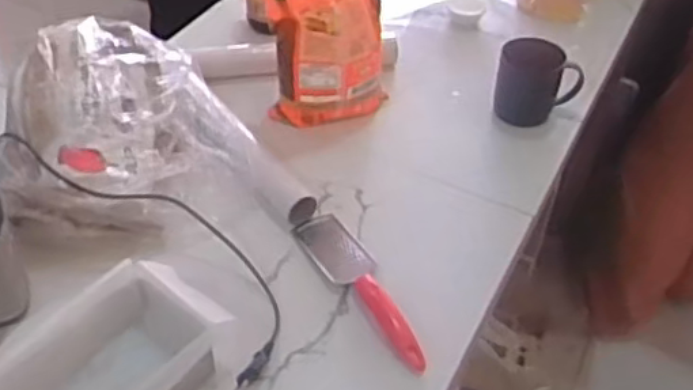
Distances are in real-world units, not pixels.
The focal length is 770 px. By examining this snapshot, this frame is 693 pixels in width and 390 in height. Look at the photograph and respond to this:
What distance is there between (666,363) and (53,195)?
1351 millimetres

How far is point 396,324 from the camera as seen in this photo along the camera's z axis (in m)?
0.76

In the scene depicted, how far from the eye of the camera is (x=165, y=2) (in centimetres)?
204.3

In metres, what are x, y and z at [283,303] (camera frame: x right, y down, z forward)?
(-0.065, 0.112, 0.798)

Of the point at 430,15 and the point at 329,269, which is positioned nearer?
the point at 329,269

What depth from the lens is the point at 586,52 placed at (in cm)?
113.6

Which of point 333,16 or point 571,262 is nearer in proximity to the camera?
point 333,16

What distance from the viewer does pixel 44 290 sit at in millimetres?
850

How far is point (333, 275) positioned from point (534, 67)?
38.3cm

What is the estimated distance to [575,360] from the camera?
5.321ft

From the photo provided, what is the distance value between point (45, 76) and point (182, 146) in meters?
0.17

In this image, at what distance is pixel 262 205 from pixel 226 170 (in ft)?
0.20

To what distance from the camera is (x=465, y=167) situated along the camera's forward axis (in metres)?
1.04

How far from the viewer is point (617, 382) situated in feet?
5.51

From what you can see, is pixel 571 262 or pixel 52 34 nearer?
pixel 52 34

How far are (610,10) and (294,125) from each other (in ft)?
1.81

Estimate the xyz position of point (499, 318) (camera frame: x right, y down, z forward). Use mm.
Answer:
(228, 185, 1150)

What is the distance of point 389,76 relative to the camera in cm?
109.0

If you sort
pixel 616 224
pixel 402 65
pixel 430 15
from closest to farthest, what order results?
pixel 402 65
pixel 430 15
pixel 616 224

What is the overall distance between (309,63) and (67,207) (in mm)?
325

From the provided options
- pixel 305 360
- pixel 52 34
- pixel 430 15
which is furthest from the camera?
pixel 430 15

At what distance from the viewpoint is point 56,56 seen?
0.86 meters

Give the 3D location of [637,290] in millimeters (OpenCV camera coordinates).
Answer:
(622, 203, 1642)
